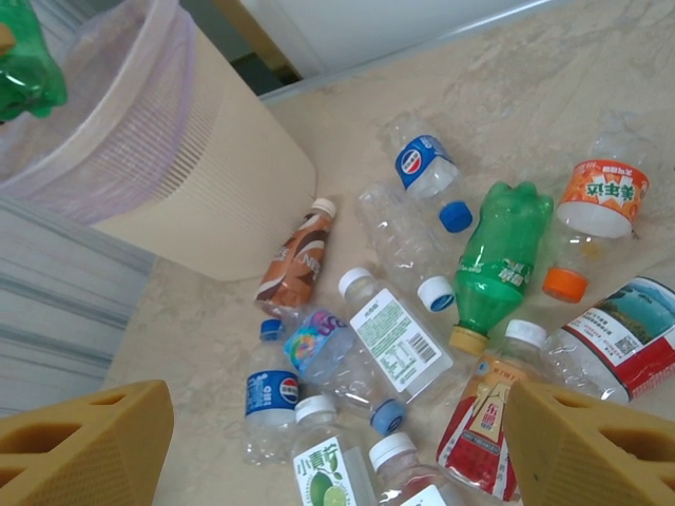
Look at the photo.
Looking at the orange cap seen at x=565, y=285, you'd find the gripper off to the left in this shot.
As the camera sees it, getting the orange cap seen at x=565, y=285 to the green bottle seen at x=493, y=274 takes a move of 0.050m to the left, 0.007m up and 0.022m forward.
